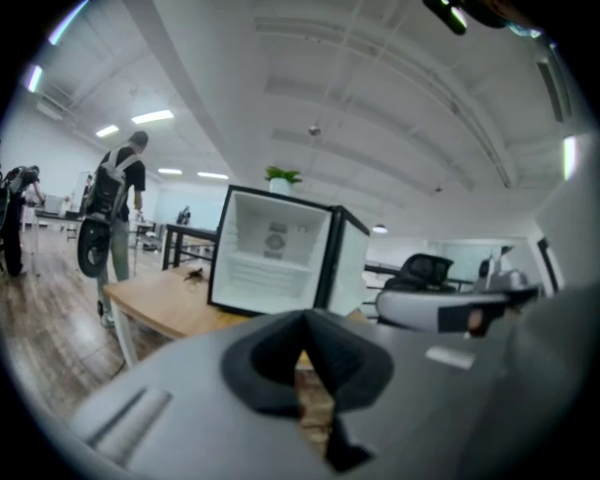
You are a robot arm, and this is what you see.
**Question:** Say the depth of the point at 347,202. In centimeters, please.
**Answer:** approx. 465.0 cm

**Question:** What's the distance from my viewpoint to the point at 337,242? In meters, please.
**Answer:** approx. 0.481 m

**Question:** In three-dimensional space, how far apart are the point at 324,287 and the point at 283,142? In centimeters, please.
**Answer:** approx. 361.7 cm

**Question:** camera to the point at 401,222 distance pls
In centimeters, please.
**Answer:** approx. 473.7 cm

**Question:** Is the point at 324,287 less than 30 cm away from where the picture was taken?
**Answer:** no

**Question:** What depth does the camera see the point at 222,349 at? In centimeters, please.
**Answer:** approx. 4.4 cm

